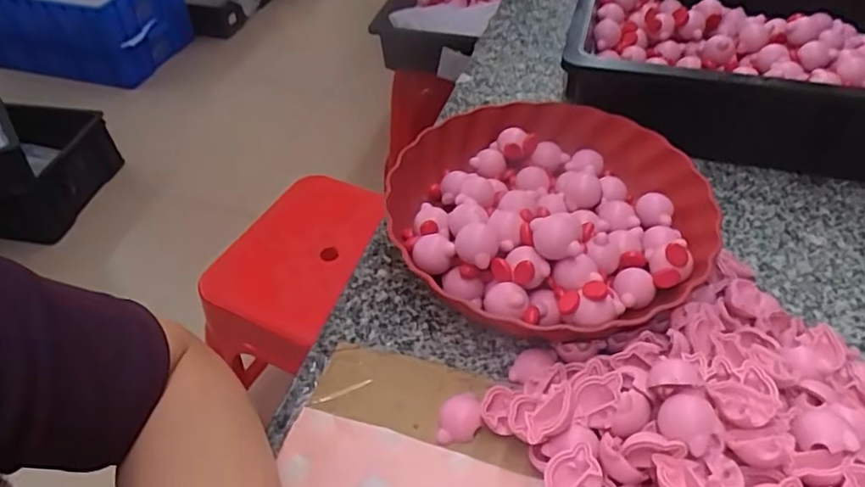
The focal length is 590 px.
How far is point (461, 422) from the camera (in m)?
0.351
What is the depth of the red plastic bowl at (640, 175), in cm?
45.7
